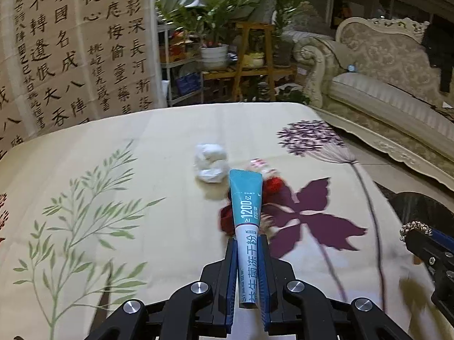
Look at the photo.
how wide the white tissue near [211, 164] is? 3.6 centimetres
